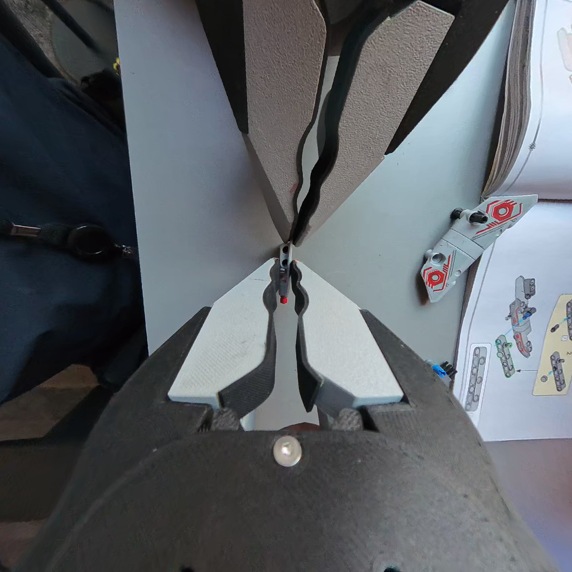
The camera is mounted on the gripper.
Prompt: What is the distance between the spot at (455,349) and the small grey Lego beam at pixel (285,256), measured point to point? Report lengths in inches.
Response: 6.1 inches

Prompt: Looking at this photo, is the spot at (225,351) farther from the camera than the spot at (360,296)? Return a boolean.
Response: false

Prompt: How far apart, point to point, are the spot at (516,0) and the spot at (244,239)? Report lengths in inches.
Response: 8.8 inches

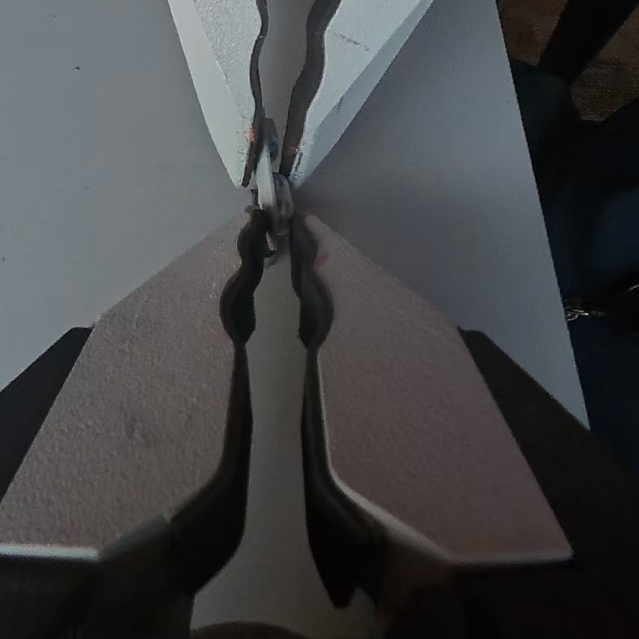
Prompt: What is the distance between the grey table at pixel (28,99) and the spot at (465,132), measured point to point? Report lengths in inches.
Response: 5.6 inches

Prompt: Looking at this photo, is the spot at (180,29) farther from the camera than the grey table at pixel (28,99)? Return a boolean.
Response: false

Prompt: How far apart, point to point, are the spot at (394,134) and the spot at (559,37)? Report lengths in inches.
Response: 15.3 inches

